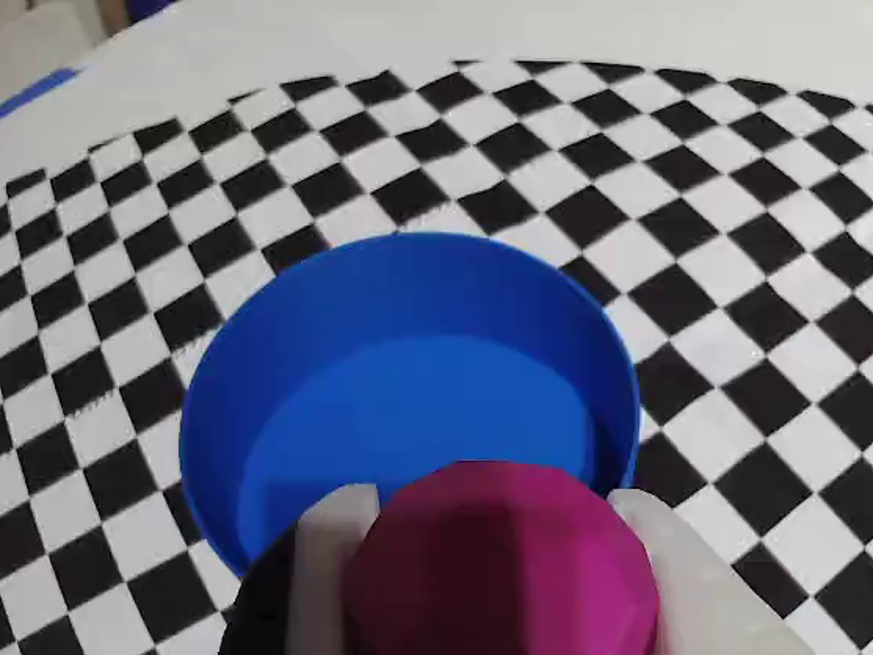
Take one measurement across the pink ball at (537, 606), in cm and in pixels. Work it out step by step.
Physical size ≈ 3.5 cm
Opposite edges: (345, 606), (657, 606)
Size in pixels = 657 - 345 = 312 px
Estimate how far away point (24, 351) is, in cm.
24.6
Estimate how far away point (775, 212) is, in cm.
27.3
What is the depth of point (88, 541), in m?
0.207
